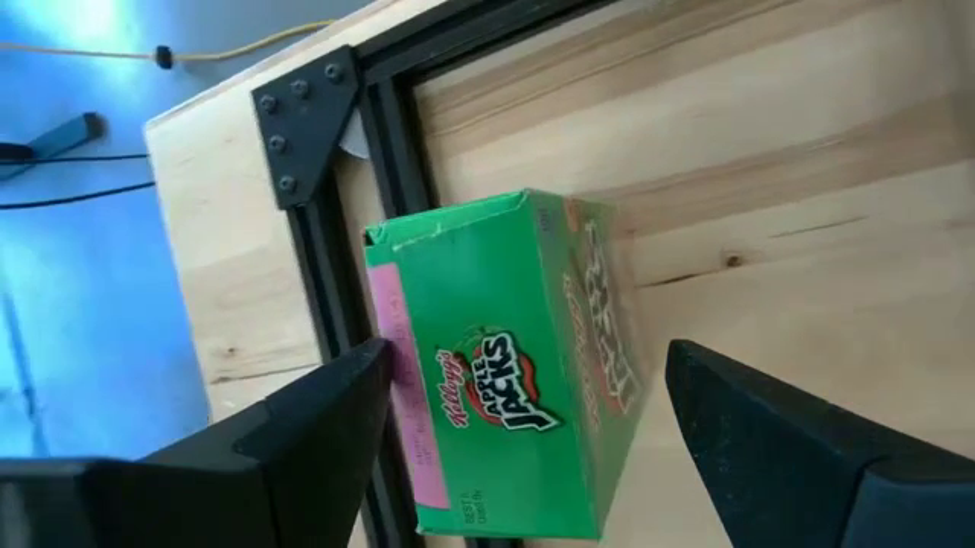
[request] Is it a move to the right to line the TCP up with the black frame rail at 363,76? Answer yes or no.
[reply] no
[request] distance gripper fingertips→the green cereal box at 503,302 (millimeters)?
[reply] 21 mm
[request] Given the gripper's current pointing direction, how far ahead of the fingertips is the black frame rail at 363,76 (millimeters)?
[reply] 144 mm
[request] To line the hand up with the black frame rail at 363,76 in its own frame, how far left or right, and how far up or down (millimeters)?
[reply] left 68 mm; up 65 mm
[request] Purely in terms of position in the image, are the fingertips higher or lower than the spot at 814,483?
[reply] higher
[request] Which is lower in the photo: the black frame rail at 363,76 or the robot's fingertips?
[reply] the robot's fingertips
